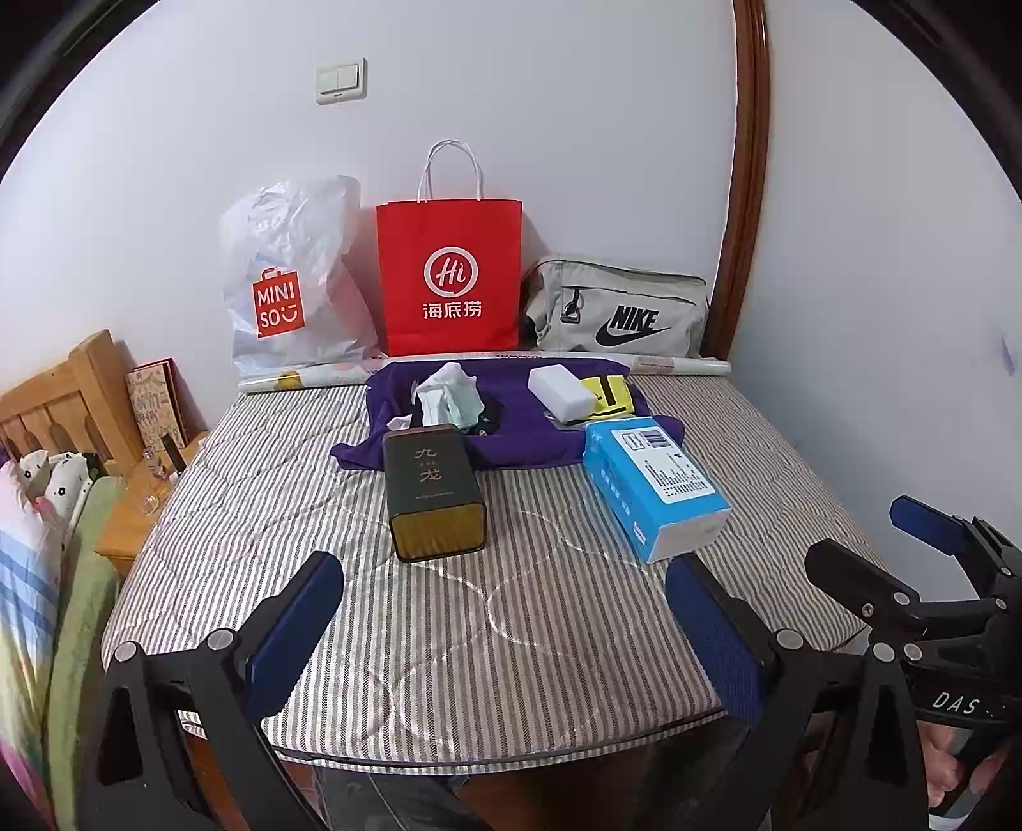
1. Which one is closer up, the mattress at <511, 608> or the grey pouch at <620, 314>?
the mattress
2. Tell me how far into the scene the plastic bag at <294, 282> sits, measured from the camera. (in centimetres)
48.2 cm
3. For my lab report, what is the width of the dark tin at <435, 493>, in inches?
3.0 in
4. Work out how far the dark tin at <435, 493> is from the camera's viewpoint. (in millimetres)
315 mm
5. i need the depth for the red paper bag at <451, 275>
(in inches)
22.7 in
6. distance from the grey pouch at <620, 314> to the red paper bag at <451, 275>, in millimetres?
288 mm
